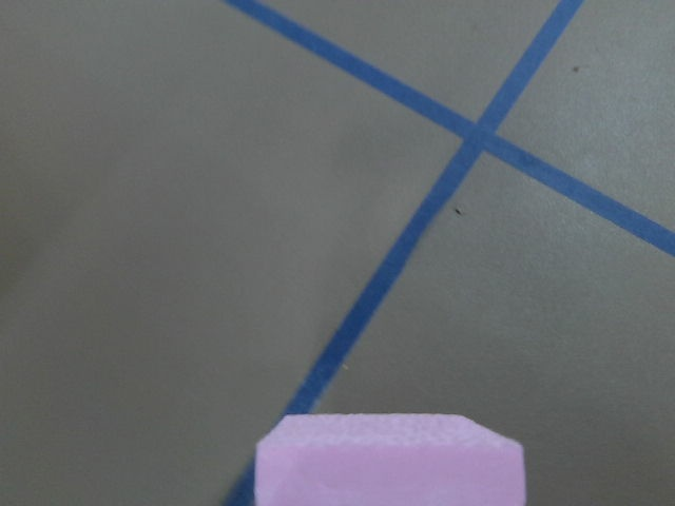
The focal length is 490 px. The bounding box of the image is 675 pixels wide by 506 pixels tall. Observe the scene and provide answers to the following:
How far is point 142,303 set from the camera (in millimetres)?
226

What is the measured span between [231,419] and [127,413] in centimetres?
4.7

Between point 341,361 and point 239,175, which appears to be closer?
point 341,361

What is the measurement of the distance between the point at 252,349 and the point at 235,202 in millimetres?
71

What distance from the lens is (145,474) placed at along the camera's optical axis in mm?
207

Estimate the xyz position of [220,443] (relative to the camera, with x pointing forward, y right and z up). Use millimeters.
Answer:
(208, -50, -82)

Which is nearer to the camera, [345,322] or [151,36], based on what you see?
[345,322]

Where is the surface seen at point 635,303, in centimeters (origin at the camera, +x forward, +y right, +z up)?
(21.1, 12.9, -2.3)

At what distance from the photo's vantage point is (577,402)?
0.664 feet

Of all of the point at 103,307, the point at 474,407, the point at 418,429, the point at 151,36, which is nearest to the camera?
the point at 418,429

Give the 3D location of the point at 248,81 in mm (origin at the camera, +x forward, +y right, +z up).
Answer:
(252, -46, 88)

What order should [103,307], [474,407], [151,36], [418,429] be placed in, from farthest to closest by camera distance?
[151,36] > [103,307] > [474,407] > [418,429]

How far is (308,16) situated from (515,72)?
0.366 ft

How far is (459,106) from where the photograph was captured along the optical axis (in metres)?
0.240

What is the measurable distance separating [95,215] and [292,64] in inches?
4.92

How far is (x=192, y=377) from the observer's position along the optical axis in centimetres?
21.6

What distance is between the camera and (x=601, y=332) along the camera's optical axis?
0.685ft

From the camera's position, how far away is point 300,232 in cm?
22.9

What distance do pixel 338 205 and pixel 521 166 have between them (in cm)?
8.9

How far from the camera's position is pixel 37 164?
24.8 cm

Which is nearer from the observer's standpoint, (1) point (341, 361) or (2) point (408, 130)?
(1) point (341, 361)

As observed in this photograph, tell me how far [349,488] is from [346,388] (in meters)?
0.106

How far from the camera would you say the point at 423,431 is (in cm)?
11.6
